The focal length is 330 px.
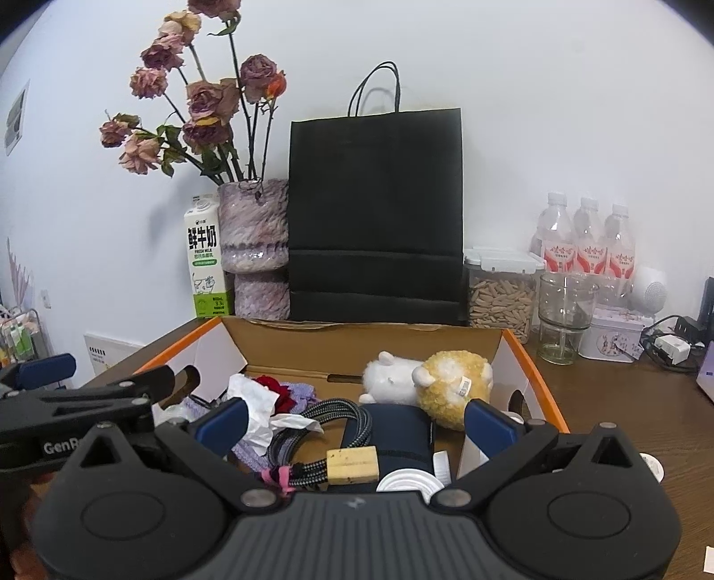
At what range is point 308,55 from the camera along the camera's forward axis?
0.470 meters

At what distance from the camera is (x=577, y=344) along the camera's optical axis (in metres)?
0.389

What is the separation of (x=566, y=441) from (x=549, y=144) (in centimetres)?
54.8

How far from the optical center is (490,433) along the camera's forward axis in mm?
106

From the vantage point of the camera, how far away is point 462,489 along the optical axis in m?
0.059

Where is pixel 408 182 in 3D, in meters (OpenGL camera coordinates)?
(0.068, 0.188, -0.414)

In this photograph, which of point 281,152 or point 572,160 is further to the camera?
point 281,152

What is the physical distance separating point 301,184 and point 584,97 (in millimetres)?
517

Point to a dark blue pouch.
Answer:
[397,433]

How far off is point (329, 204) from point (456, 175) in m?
0.184

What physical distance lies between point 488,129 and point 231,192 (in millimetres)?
430

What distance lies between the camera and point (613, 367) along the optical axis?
366 millimetres

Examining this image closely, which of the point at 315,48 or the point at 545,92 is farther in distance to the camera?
the point at 315,48

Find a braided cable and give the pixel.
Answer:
(326, 424)

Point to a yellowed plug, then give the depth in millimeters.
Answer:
[353, 464], 193 millimeters

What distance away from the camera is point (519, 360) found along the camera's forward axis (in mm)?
271

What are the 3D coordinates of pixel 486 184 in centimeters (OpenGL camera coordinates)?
(21.2, 22.8, -48.6)

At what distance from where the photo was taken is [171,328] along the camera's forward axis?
2.585 ft

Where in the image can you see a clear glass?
(565, 312)

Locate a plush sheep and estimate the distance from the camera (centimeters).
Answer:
(429, 386), 22.5 centimeters

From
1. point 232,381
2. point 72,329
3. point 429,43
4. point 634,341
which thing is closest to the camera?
point 232,381

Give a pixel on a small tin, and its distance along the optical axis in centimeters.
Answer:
(612,341), 37.8 centimeters

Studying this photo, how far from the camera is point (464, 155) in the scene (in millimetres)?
478
